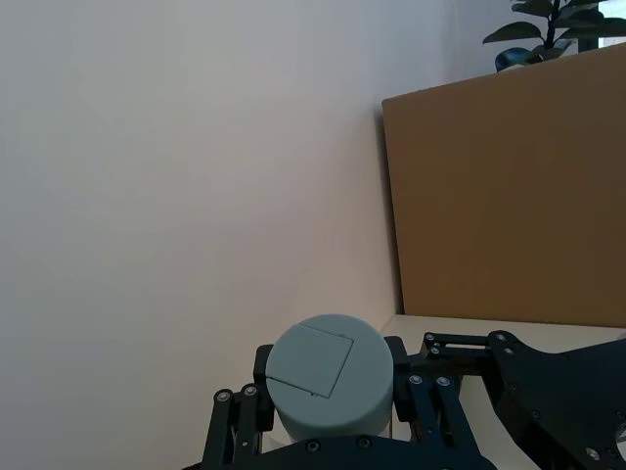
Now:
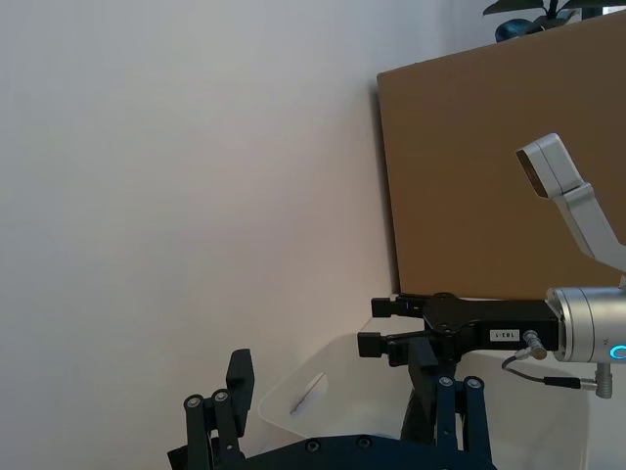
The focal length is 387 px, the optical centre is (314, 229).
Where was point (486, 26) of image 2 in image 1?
[486, 54]
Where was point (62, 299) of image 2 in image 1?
[83, 315]
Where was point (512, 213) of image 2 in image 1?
[514, 237]
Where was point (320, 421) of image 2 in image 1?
hidden
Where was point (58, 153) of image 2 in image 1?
[85, 176]
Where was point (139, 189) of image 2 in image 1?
[158, 210]
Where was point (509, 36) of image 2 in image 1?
[508, 64]
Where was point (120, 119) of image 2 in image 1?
[143, 145]
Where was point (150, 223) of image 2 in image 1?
[167, 243]
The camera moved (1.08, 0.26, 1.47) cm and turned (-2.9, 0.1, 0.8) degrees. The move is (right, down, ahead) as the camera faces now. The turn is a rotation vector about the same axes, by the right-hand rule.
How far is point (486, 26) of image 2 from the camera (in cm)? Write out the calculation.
In image 1: (486, 54)
Lens distortion: small
With the camera's turn undone = (486, 54) rotated by (2.9, -0.1, -0.8) degrees = (487, 28)
Shift in y = 28 - 26 = 2 px, too small to triangulate
Depth by eye: about 186.5 cm
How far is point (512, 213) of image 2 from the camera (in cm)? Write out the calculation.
In image 1: (514, 237)
Lens distortion: small
With the camera's turn undone = (514, 237) rotated by (2.9, -0.1, -0.8) degrees = (513, 215)
Shift in y = 215 - 213 = 2 px, too small to triangulate
Depth by eye: about 79.4 cm
